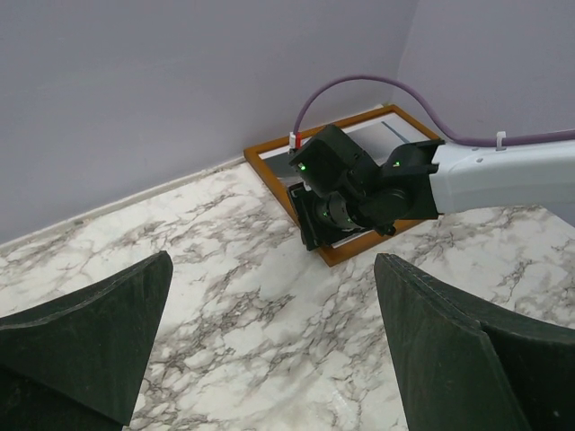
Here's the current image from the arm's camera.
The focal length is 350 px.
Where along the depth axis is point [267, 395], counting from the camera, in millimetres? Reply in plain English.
Point [267, 395] sits 456 millimetres from the camera.

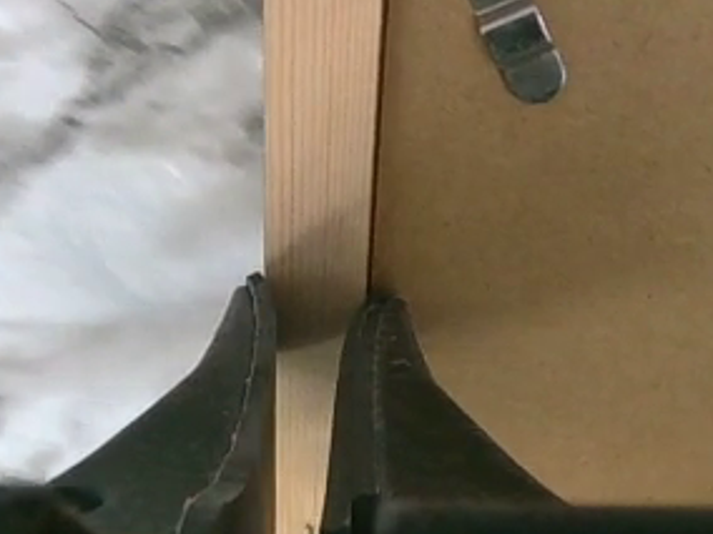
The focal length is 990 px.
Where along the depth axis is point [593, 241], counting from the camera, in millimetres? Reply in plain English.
Point [593, 241] sits 143 millimetres from the camera.

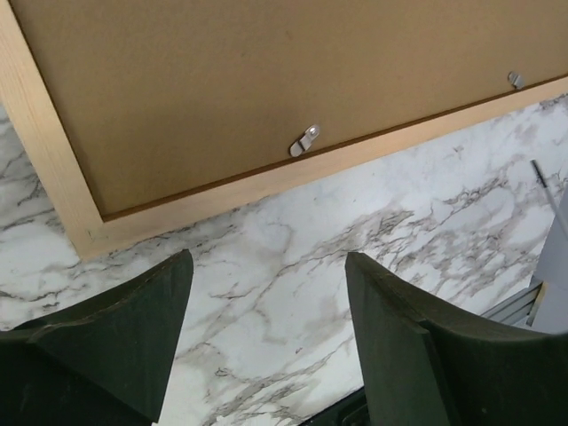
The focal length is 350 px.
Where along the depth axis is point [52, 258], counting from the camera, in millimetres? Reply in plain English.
Point [52, 258] sits 168 millimetres from the camera.

